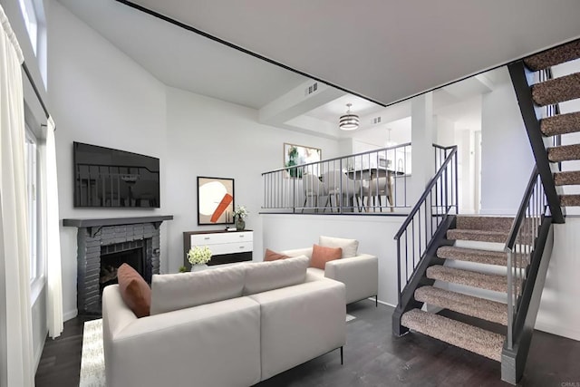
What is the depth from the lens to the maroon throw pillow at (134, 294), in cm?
191.5
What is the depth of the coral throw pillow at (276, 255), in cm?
288.7
